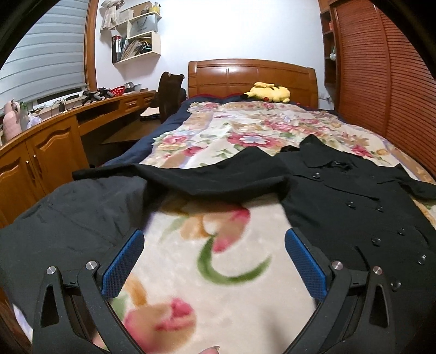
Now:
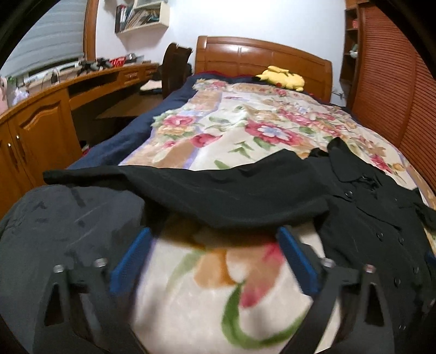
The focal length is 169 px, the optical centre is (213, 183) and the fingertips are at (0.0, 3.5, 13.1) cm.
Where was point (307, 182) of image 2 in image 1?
[266, 166]
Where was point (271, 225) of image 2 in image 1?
[238, 197]
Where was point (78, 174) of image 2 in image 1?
[100, 169]
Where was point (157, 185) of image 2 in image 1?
[158, 173]
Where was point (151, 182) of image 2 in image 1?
[154, 171]
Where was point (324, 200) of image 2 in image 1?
[283, 176]
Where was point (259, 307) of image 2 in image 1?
[228, 252]
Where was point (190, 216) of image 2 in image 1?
[180, 194]
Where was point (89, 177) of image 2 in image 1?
[109, 170]
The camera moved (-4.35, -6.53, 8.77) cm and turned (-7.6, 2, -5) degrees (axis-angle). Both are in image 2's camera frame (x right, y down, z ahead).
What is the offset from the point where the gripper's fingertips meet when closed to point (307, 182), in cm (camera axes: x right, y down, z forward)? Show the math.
In image 1: (266, 166)
Lens distortion: too large to triangulate
Depth ~ 22.0 cm
Right of the camera ~ 13.7 cm
Down from the camera ~ -0.1 cm
From the fingertips = (right, down, depth) - fingertips = (13.7, -0.1, 22.0) - (0.0, 3.5, 13.1) = (13.7, -3.6, 8.9) cm
If I closed now, would that point be between the fingertips? no
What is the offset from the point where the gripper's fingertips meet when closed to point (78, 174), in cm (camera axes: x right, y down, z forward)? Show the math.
In image 1: (100, 169)
Lens distortion: too large to triangulate
Depth ~ 15.6 cm
Right of the camera ~ -16.3 cm
Down from the camera ~ -1.1 cm
From the fingertips = (right, down, depth) - fingertips = (-16.3, -1.1, 15.6) - (0.0, 3.5, 13.1) = (-16.3, -4.6, 2.5) cm
If I closed now, would that point be between the fingertips? no
